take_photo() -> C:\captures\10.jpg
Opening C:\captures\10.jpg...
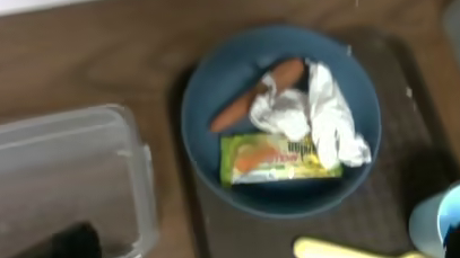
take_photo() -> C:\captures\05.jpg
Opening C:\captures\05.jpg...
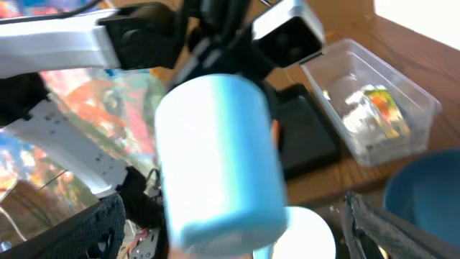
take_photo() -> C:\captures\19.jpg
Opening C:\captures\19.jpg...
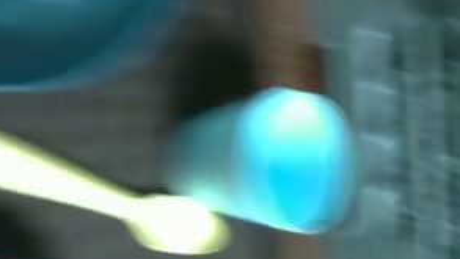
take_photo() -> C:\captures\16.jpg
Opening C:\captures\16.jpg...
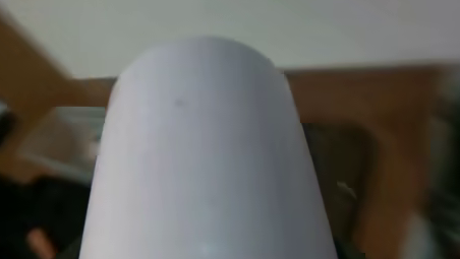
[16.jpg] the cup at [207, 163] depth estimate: 72 millimeters.
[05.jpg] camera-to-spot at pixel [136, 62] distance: 261 millimeters.
